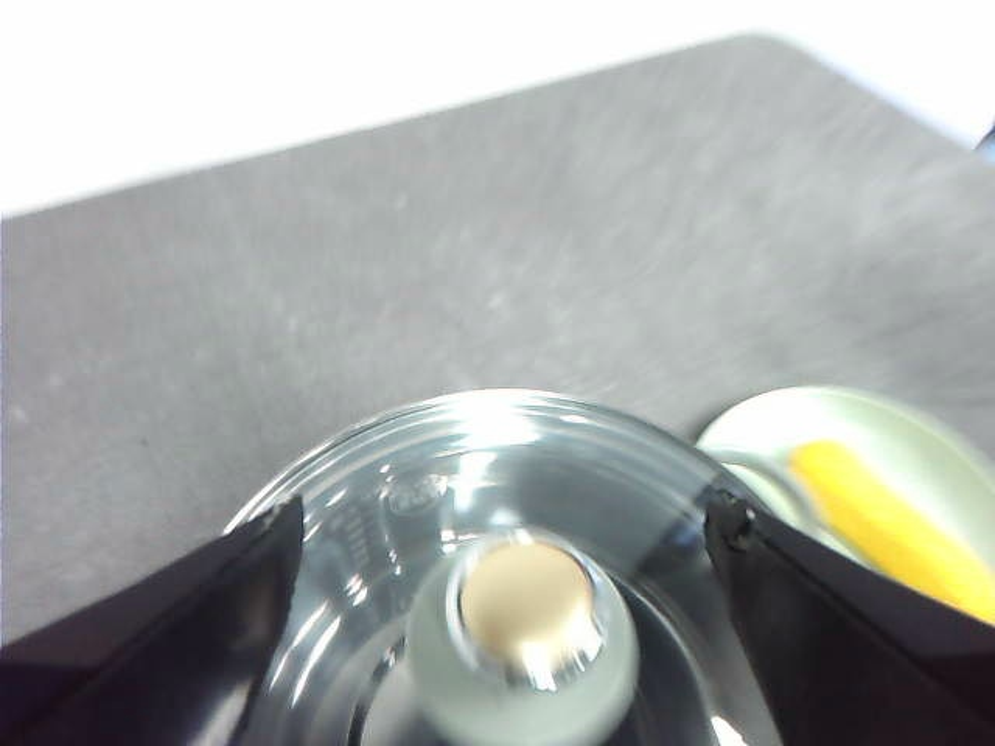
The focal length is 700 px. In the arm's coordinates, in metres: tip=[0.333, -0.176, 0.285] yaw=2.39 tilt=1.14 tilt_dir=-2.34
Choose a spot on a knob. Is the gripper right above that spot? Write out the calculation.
Knob: pixel (524, 630)
Where the gripper would land: (496, 710)
Gap right in the image ≈ 0.007 m
Gap up in the image ≈ 0.013 m
Image right, in the arm's axes = (cos(yaw), sin(yaw)) = (cos(2.39), sin(2.39)) = (-0.731, 0.683)
Image up, in the arm's axes = (-sin(yaw), cos(yaw)) = (-0.683, -0.731)
Move = gap right × image right + gap up × image up = 0.007 × (-0.731, 0.683) + 0.013 × (-0.683, -0.731) = (-0.014, -0.005) m
Goal = tip + move = (0.333, -0.176) + (-0.014, -0.005) = (0.319, -0.181) m
Length of the move = √((-0.014)² + (-0.005)²) = 0.015 m
Lined up (within 0.02 m)? 0.015 < 0.02, so yes
